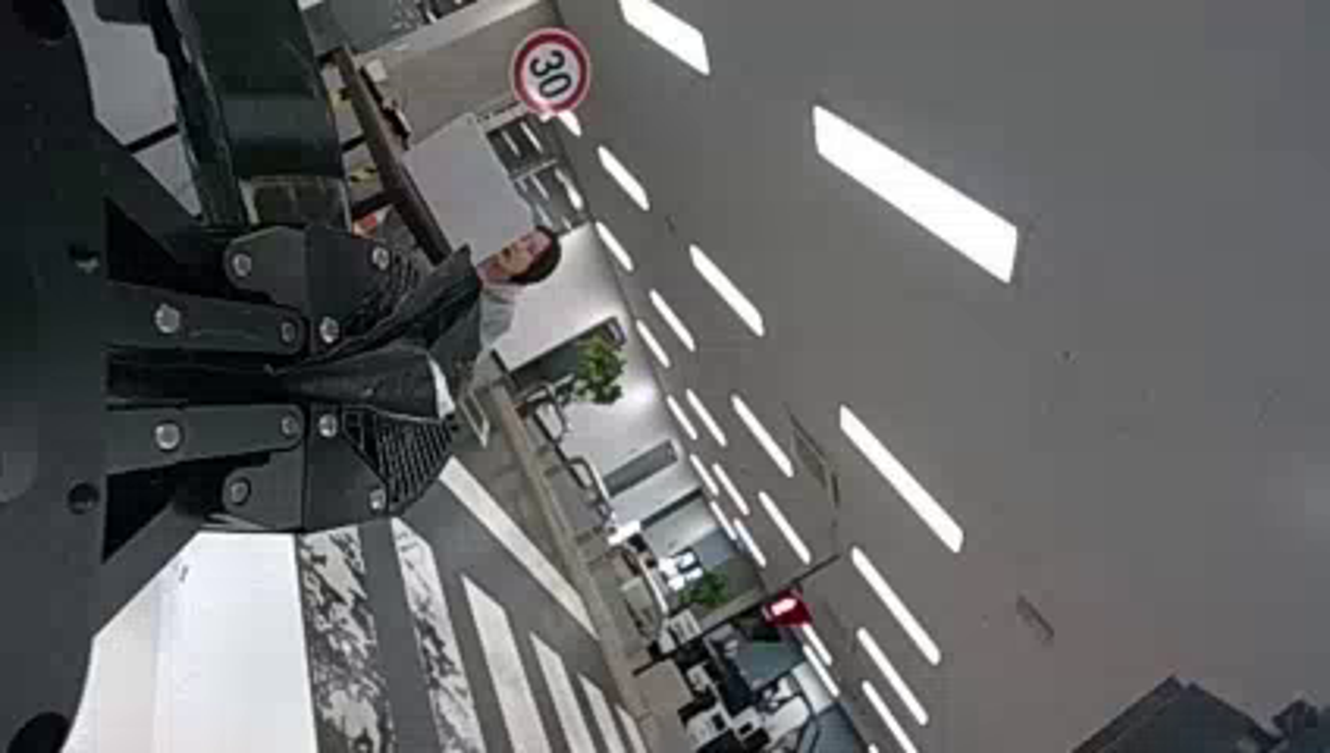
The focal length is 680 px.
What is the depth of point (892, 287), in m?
3.477
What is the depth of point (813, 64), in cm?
314.7
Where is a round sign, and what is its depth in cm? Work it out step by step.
Location: (550, 64)
Opposite edges: (512, 70), (591, 70)
Size in the image = 591 - 512 = 79 px
Actual size ≈ 43.8 cm
Distance = focal length × actual size / size in the image = 680 × 43.8 / 79 = 377.0 cm
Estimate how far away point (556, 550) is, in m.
7.023
